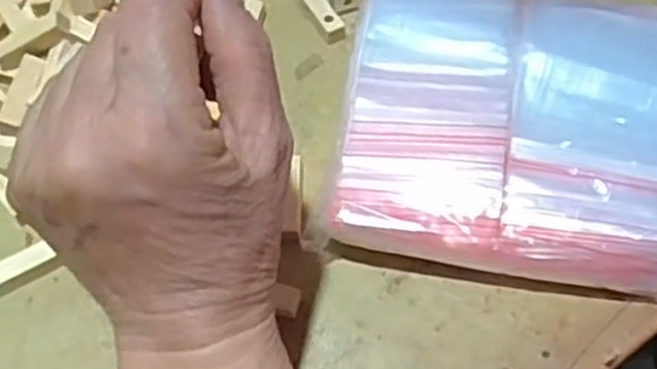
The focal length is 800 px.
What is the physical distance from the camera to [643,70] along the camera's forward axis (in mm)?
384

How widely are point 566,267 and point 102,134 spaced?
20.7 centimetres

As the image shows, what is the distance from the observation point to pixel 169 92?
231mm

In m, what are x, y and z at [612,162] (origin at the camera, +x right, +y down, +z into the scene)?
(0.128, -0.010, 0.353)

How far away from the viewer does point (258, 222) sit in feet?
0.850

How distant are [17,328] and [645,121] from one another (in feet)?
0.978

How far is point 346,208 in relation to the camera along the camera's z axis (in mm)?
349

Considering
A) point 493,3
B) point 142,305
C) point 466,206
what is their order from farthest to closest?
point 493,3 → point 466,206 → point 142,305

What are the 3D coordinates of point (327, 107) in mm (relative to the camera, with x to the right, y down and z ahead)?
(0, -41, 418)

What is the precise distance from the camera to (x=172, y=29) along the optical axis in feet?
0.777

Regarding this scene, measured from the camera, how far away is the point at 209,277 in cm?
25.3

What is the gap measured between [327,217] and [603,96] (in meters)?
0.144

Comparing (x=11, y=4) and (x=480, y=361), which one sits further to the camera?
(x=11, y=4)

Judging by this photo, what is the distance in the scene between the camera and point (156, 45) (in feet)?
0.767

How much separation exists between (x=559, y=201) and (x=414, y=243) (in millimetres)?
66

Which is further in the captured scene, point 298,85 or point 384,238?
point 298,85

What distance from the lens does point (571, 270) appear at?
0.342 metres

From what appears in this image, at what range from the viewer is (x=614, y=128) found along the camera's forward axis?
0.363 metres

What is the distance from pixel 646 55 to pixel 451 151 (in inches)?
4.73

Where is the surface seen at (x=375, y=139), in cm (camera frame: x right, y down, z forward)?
(2.2, -2.0, 36.5)

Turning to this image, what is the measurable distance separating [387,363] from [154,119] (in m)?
0.172

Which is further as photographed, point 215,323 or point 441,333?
point 441,333

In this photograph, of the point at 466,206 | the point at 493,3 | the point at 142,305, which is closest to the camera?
the point at 142,305
